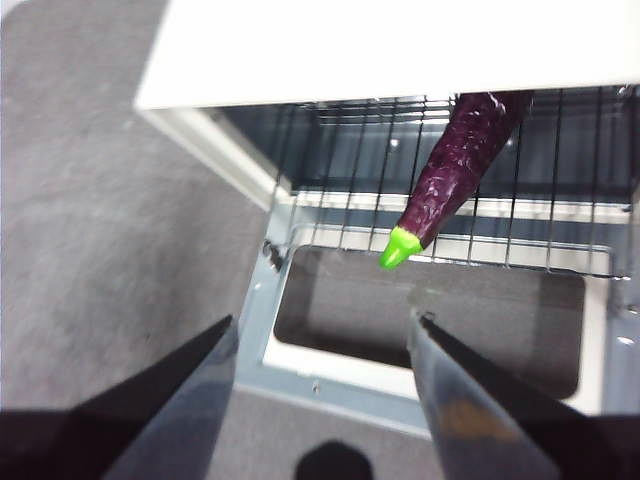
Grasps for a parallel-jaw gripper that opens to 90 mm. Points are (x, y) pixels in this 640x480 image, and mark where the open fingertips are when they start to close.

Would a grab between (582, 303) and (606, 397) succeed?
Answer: No

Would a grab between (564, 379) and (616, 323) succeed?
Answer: No

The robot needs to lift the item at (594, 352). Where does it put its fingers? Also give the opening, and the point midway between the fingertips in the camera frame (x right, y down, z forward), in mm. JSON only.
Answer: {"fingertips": [[560, 345], [622, 355]], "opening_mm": 37, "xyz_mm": [180, 77, 311]}

